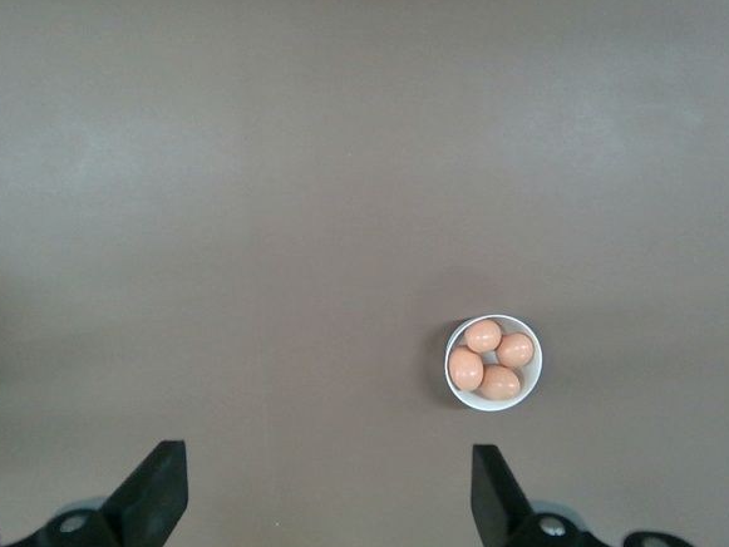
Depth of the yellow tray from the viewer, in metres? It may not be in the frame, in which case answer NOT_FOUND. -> NOT_FOUND
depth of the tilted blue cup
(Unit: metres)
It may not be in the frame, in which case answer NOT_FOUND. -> NOT_FOUND
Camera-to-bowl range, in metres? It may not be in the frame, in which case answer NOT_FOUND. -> 0.599
